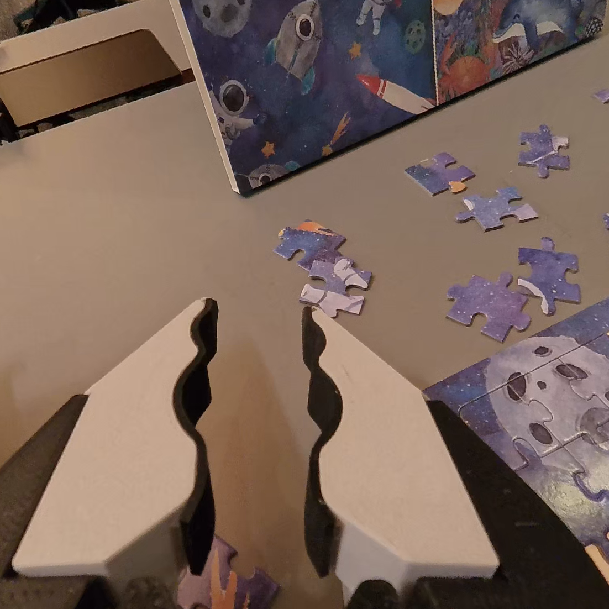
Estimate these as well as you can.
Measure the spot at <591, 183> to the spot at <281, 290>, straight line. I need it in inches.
7.4in.
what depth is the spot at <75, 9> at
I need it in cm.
187.0cm.
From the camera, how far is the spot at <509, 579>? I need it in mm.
61mm.
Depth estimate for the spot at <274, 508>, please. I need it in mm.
167mm.
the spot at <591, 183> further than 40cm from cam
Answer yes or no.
No.
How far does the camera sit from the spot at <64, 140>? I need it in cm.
32.7cm.
